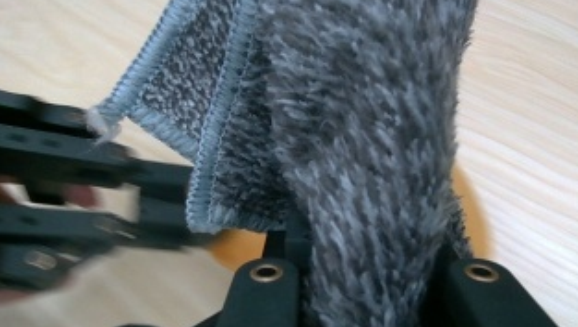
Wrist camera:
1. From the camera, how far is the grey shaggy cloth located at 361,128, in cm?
7.1 centimeters
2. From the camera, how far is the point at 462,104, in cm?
28.7 centimeters
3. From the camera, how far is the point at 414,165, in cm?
6.8 centimeters
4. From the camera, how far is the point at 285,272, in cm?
7.3 centimeters
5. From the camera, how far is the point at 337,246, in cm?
7.1 centimeters
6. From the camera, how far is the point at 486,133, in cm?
27.2 centimeters
